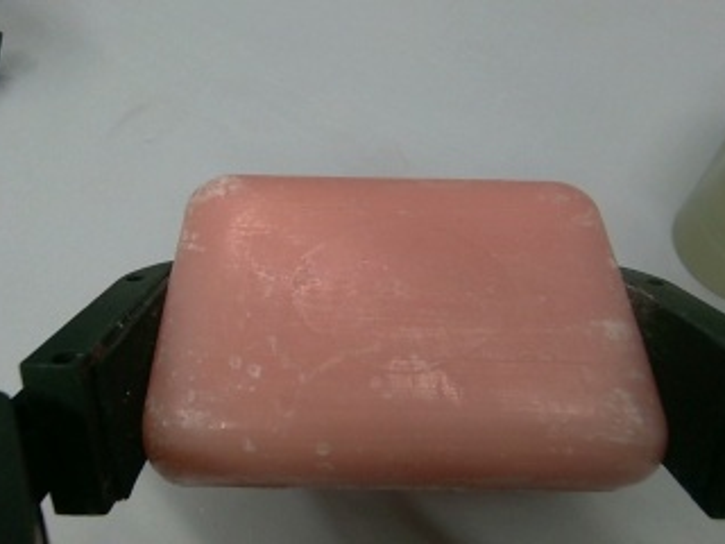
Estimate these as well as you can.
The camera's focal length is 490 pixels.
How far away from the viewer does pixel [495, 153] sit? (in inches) Around 6.5 in.
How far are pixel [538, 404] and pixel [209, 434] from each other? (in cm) That's roughly 4.4 cm.
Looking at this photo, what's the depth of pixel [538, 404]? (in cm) It's about 6.7 cm away.
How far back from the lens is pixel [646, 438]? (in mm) About 66 mm from the camera.
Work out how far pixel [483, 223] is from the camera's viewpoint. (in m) Pixel [483, 223] sits about 0.082 m away.
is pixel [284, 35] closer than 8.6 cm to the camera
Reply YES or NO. NO
